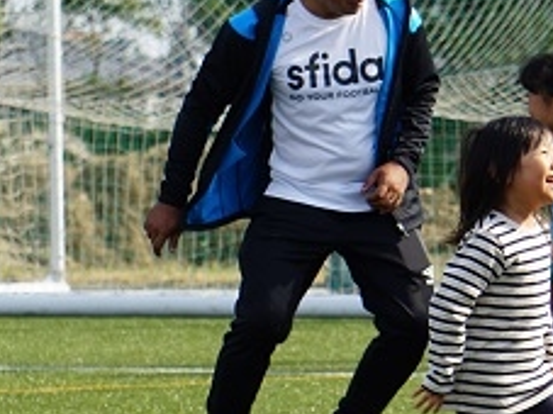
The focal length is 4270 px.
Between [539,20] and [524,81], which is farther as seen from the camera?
[539,20]

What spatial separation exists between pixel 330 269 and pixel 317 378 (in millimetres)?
12435

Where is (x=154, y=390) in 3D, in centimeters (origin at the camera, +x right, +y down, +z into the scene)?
(-56, 85, 1973)

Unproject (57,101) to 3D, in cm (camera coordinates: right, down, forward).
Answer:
(-168, -81, 3271)

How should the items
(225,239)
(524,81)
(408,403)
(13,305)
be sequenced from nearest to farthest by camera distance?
(524,81) < (408,403) < (13,305) < (225,239)

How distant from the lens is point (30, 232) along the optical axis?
36.9m

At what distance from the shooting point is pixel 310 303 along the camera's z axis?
28796 millimetres

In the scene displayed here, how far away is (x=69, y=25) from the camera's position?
3575 cm

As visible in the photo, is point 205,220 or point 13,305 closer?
point 205,220

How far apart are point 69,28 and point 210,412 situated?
22.3 metres

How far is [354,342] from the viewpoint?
2494 centimetres

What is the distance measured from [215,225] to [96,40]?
21699 millimetres

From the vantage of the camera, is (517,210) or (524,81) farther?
(524,81)

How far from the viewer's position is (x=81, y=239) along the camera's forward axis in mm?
41161

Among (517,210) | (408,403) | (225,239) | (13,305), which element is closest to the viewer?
(517,210)

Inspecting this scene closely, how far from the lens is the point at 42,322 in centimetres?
2928

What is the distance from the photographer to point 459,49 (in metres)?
32.8

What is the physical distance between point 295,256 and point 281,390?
6.16 metres

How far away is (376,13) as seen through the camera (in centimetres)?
1362

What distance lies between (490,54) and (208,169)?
18867 millimetres

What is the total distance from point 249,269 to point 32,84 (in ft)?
69.8

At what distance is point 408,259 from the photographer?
1358cm

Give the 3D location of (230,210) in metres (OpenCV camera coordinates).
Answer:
(-0.15, 0.01, 13.68)
